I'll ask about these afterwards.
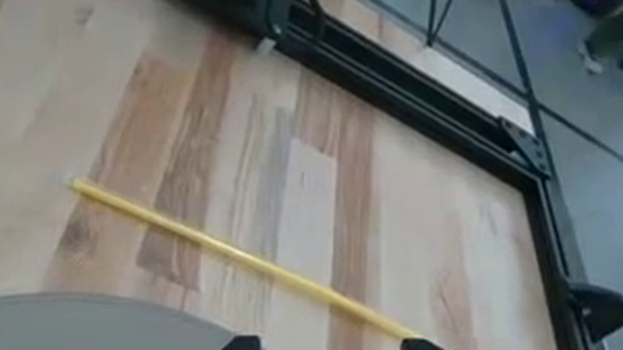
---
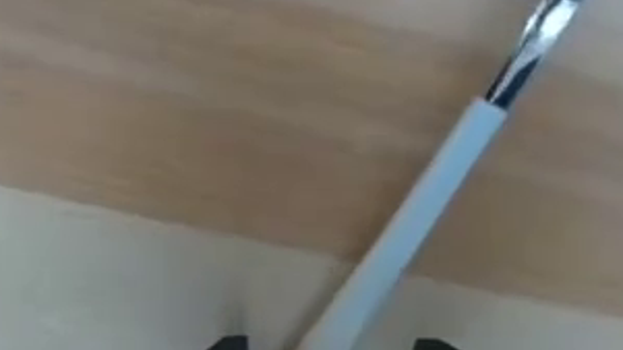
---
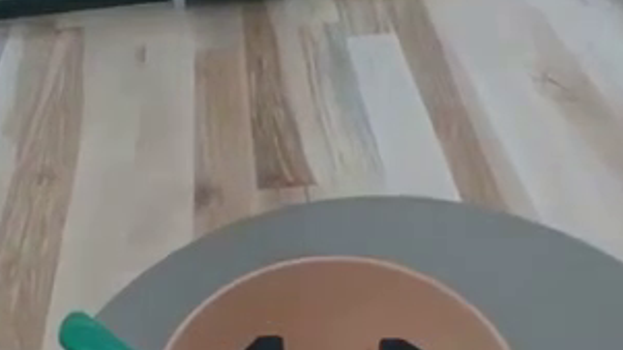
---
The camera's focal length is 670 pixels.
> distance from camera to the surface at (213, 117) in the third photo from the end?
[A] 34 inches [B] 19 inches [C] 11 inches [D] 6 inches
B
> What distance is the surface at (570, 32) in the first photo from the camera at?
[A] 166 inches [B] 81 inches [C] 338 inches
A
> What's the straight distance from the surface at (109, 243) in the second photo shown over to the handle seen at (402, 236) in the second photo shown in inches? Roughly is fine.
2 inches
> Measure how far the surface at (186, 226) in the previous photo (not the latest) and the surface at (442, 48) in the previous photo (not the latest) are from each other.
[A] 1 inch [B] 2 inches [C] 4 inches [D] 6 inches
B
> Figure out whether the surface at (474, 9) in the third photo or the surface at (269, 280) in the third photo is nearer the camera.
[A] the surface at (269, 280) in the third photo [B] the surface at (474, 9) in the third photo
A
